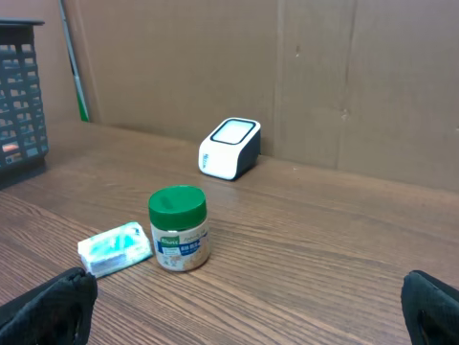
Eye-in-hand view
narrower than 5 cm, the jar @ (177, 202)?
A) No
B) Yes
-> A) No
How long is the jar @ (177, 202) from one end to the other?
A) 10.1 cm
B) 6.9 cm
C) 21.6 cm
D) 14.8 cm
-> A) 10.1 cm
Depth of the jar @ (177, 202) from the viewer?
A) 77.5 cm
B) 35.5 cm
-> B) 35.5 cm
